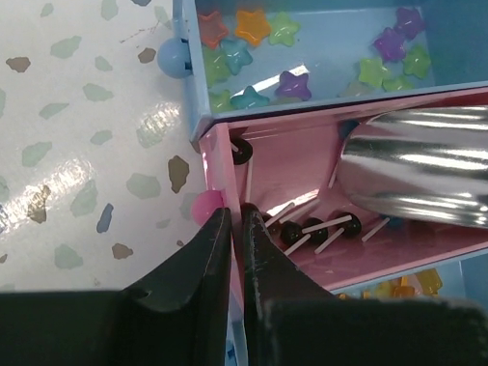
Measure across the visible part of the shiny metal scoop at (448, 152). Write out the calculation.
Real size ≈ 5.3 cm
Edges: (448, 107), (448, 222)
Size in pixels = 222 - 107 = 115 px
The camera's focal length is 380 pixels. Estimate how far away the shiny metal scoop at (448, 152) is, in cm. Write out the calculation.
Depth = focal length × real size / size in pixels = 380 × 5.3 / 115 = 17.5 cm
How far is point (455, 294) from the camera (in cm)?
24.6
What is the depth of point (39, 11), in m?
0.199
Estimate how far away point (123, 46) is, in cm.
20.9
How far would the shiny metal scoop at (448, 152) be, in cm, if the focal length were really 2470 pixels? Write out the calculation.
Depth = focal length × real size / size in pixels = 2470 × 5.3 / 115 = 113.8 cm
